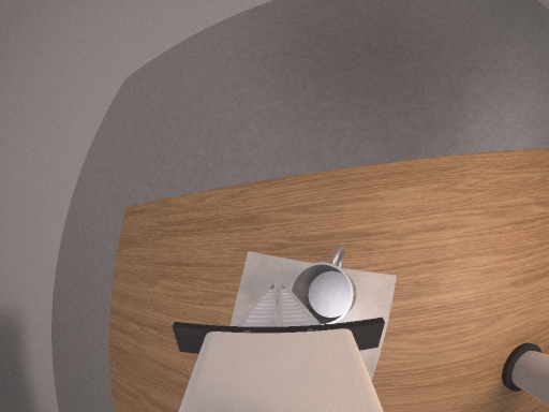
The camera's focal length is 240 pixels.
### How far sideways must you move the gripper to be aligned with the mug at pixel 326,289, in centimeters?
Best guess: 8.6cm to the right.

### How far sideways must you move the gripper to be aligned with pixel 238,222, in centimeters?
Best guess: 8.1cm to the left.

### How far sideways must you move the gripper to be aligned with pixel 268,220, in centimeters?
Best guess: 1.5cm to the left.

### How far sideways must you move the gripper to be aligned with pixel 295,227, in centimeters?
Best guess: 3.7cm to the right.

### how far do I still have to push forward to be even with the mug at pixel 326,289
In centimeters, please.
The mug at pixel 326,289 is 18.4cm ahead.

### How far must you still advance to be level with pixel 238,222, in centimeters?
I'd say 32.4cm.

